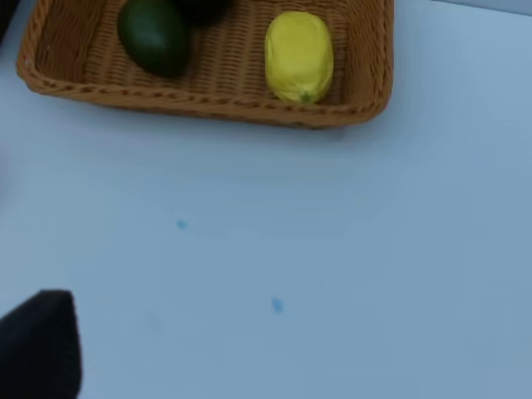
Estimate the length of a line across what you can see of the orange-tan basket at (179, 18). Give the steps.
Physical size: about 29.5 cm
Edge pixels: (37, 3), (392, 41)
Size in the image = sqrt((392 - 37)^2 + (41 - 3)^2) = 357 px
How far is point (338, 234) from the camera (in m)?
0.496
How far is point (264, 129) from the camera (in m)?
0.542
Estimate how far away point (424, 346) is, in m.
0.456
